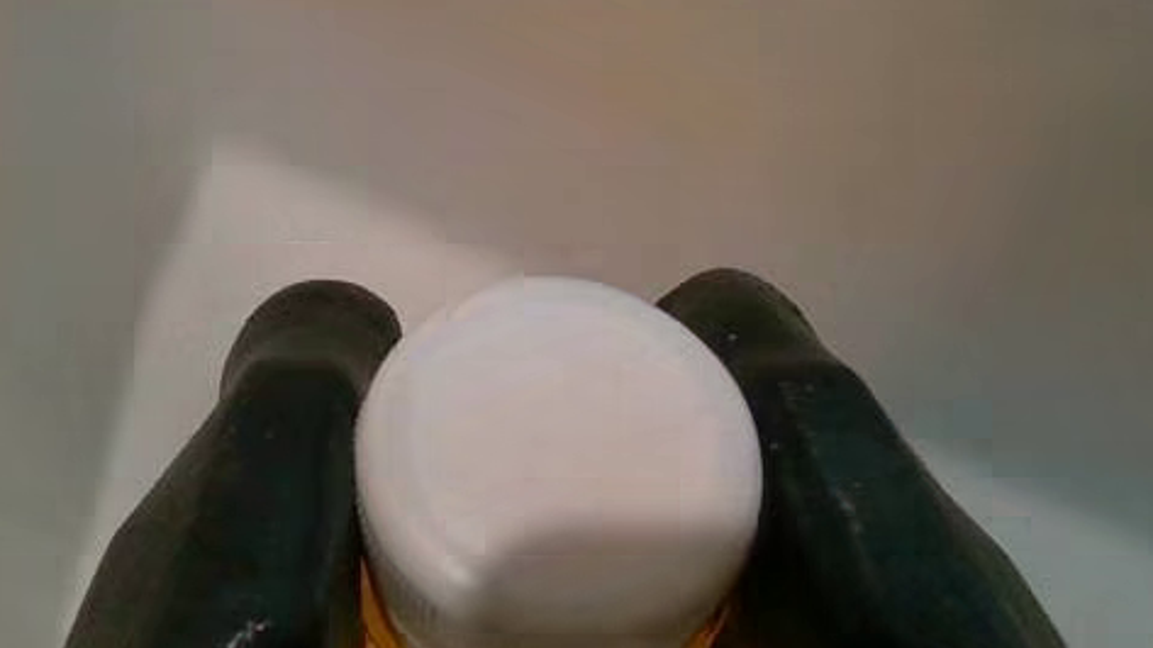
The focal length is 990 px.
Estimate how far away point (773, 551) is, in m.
0.066
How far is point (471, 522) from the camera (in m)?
0.063
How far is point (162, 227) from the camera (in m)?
0.197
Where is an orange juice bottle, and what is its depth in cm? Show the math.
Pixel: (556, 459)
Endpoints: (370, 570), (733, 580)
Apparent size = √((733 - 370)² + (580 - 570)²) = 363 px
True size ≈ 2.4 cm
Distance = focal length × true size / apparent size = 990 × 2.4 / 363 = 6.5 cm
